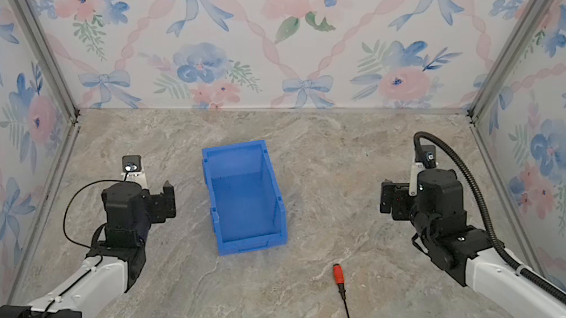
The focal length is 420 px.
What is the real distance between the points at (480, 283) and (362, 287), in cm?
34.9
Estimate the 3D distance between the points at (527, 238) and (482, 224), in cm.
13.3
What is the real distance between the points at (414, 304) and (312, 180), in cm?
36.4
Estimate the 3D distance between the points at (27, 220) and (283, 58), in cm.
76.6
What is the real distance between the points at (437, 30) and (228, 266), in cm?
76.7
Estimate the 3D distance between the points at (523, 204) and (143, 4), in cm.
105.8
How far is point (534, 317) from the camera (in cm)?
50.5
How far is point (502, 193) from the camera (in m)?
1.091
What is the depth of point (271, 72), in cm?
115.7
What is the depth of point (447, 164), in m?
1.109
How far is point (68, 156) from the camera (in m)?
1.141
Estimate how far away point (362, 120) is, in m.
1.206
